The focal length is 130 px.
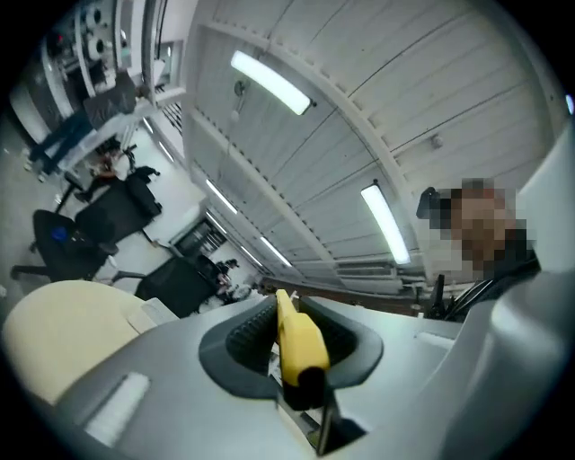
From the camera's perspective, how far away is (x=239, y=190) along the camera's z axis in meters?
3.473

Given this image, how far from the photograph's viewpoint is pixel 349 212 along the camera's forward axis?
2.012 meters

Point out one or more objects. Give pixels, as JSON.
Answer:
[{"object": "knife", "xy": [296, 339]}]

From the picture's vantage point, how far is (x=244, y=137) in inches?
83.58

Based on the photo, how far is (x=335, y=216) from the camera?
7.384ft

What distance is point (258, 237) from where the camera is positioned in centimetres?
452.3

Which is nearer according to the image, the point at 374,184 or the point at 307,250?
the point at 374,184

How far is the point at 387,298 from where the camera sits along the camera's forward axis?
2213 millimetres

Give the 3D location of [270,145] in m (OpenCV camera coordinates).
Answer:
(-0.242, -1.334, 1.981)

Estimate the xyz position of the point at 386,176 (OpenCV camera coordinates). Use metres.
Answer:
(1.192, -0.617, 1.330)

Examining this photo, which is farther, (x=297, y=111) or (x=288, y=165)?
(x=288, y=165)

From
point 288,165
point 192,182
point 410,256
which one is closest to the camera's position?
point 410,256

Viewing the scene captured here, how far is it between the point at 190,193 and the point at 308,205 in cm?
439.4

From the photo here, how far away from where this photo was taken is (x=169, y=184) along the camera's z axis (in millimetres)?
3874

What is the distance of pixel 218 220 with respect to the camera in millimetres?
5145

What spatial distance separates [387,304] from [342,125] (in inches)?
123.77

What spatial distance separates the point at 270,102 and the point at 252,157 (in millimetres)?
1094

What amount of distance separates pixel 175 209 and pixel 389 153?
18.610 feet
